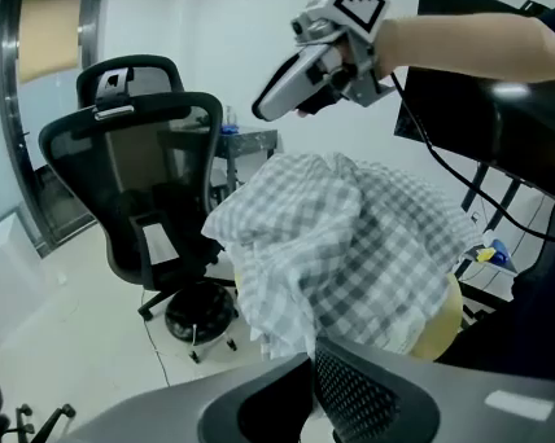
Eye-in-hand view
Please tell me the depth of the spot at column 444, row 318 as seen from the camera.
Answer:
about 28.9 cm
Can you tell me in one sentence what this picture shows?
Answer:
A checked cloth is draped over something yellow in a white-walled room, with a black mesh office chair to the left and an arm with a gripper device reaching in from the upper right.
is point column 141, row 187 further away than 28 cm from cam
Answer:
yes
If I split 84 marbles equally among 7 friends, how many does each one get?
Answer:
Each friend gets 12 marbles.
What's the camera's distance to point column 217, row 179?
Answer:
about 95.7 cm
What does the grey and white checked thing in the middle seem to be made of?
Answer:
It seems to be made of soft woven fabric.
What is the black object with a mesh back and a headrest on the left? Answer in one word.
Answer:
Chair
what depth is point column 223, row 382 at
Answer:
about 6.1 cm
